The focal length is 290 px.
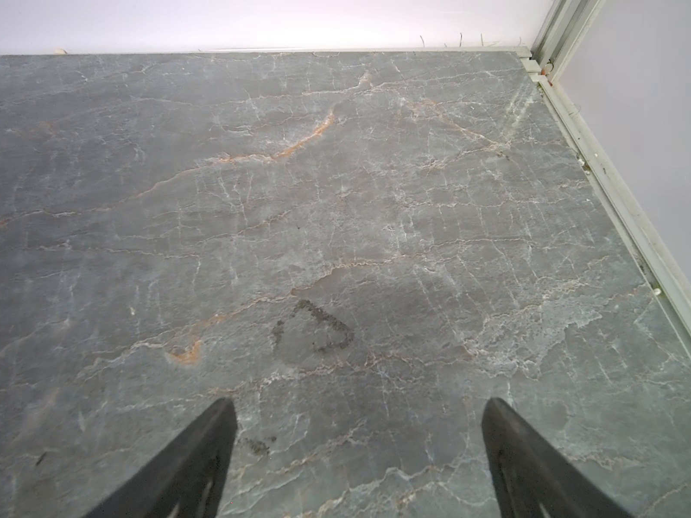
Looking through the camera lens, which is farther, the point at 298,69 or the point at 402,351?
the point at 298,69

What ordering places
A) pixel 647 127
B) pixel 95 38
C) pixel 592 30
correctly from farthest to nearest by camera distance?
pixel 95 38 → pixel 592 30 → pixel 647 127

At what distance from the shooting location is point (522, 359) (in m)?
0.174

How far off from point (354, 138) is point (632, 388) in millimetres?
255

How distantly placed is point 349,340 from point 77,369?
158mm

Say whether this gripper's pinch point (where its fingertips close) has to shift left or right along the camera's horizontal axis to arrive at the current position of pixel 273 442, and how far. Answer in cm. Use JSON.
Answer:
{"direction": "left", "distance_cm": 4.1}

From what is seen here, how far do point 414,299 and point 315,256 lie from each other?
73 millimetres

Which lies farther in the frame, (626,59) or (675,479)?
(626,59)

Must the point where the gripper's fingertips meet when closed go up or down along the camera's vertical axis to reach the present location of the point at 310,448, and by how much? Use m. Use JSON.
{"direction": "down", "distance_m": 0.045}

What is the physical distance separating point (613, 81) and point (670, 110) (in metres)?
0.071

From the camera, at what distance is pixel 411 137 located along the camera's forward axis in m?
0.260

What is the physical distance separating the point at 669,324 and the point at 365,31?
0.386 m

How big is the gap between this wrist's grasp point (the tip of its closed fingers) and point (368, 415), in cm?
7.4

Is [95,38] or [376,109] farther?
[95,38]

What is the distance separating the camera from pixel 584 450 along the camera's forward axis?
0.153 meters

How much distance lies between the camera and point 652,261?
0.224 m

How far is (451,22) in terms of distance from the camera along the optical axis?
1.110 ft

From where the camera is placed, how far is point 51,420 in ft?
0.544

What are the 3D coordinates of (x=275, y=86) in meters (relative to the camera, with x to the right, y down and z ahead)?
(-0.071, -0.165, 0.295)

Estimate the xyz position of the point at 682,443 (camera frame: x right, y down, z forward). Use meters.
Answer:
(0.185, 0.095, 0.153)

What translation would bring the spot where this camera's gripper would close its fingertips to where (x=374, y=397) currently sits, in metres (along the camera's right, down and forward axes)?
(0.014, 0.026, 0.070)

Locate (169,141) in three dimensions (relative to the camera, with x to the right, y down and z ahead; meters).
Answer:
(-0.154, -0.097, 0.260)

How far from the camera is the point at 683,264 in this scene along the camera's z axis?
0.220m

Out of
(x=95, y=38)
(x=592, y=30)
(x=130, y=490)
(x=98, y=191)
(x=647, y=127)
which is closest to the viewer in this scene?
(x=130, y=490)

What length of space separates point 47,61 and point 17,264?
9.54 inches

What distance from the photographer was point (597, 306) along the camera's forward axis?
0.615 ft

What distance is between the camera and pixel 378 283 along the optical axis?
19.7 centimetres
